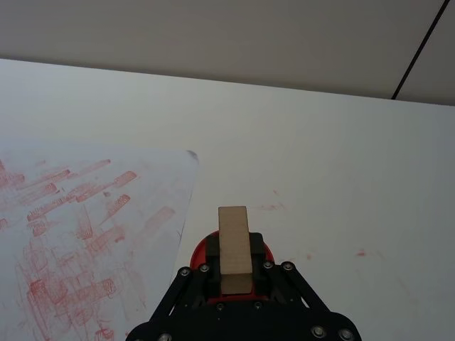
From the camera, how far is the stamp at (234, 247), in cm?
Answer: 15.4 centimetres
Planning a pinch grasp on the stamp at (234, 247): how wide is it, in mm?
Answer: 17 millimetres
